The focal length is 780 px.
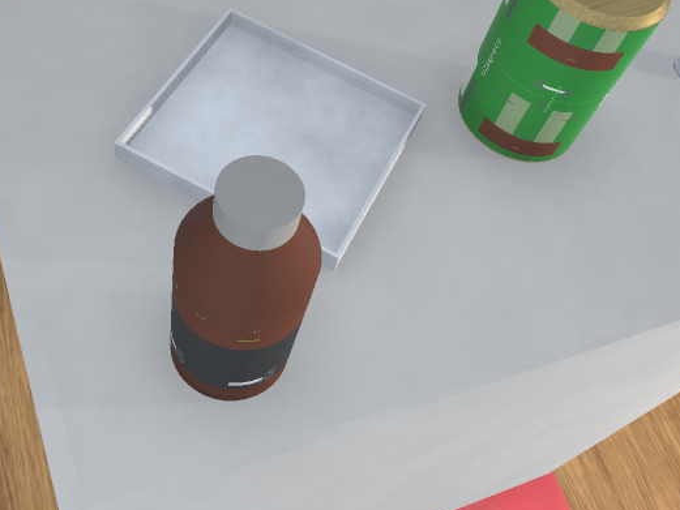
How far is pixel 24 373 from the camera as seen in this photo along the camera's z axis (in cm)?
176.5

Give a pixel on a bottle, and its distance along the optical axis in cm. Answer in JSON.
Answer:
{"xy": [242, 279], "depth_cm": 27.0}

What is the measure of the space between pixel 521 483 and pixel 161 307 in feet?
2.263

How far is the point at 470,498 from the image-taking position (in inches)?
34.07

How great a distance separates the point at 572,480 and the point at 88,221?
1.761 metres

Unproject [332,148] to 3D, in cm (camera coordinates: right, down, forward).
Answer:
(-0.4, -5.9, 43.2)

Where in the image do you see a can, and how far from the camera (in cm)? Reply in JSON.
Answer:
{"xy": [559, 48], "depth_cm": 38.3}

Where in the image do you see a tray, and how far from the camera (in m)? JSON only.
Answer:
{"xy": [278, 118], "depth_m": 0.435}

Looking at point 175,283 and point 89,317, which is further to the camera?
point 89,317

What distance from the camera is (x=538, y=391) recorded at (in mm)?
449

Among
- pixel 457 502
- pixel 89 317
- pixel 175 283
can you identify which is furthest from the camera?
pixel 457 502

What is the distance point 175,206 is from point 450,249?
0.145m

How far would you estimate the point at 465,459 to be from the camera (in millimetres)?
579

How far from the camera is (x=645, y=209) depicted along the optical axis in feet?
1.505

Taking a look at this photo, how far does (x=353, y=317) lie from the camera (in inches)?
15.13

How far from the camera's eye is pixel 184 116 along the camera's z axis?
1.385ft

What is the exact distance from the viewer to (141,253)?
37.9 centimetres

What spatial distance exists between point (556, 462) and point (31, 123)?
0.684 metres

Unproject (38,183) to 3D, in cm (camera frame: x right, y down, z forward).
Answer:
(-15.0, -3.6, 38.7)
